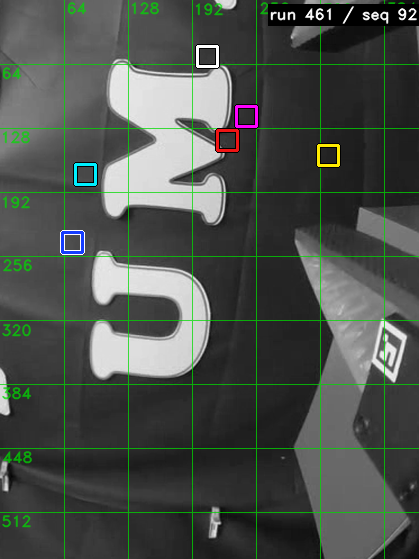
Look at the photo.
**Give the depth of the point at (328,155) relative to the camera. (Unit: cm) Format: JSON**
{"result_cm": 80.3}

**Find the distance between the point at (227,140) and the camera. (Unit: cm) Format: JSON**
{"result_cm": 76.1}

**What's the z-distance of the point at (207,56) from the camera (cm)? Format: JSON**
{"result_cm": 69.7}

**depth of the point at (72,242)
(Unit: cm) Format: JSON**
{"result_cm": 79.0}

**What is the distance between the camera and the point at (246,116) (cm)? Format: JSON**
{"result_cm": 75.0}

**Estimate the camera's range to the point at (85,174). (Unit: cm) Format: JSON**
{"result_cm": 74.3}

